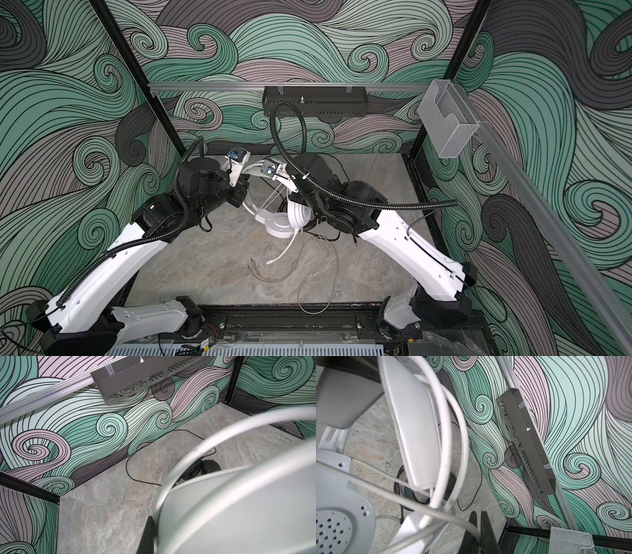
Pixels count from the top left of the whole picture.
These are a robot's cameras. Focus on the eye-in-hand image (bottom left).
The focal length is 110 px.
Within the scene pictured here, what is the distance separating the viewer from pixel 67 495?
595 millimetres

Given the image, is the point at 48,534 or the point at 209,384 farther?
the point at 209,384

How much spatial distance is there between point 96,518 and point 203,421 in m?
0.75

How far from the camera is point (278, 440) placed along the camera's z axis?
51.1 centimetres

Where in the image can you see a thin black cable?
[135,480]

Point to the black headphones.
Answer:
(207, 467)

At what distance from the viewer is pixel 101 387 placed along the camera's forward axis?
29.5 cm

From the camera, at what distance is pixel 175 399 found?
0.61 m

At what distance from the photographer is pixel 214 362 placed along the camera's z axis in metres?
0.57

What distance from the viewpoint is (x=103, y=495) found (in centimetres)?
55.0

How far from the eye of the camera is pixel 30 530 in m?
0.45

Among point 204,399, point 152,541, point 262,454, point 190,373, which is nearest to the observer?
point 152,541

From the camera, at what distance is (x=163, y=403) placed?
0.59 metres

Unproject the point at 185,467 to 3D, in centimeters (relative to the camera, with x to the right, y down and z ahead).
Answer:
(1.8, 0.5, 6.7)

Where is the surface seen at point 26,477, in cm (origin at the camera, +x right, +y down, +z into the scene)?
(-57.6, 8.0, 49.1)

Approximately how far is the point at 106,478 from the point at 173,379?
581 millimetres

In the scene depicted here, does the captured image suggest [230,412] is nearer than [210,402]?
Yes

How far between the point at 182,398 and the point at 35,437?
2.262ft

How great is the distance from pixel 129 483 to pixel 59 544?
1.197 ft
